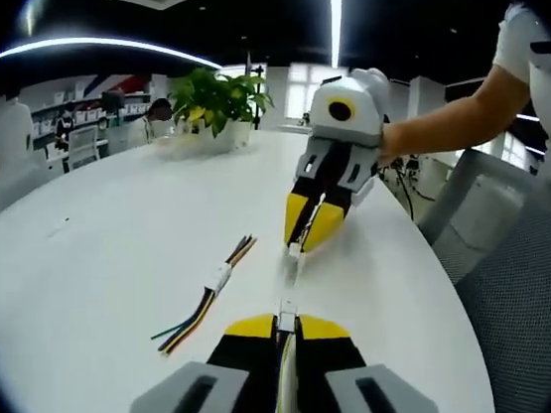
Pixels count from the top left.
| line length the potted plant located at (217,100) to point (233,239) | 55.6 centimetres |
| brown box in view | Nope |
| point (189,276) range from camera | 17.8 centimetres |
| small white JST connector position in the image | (287,318) |
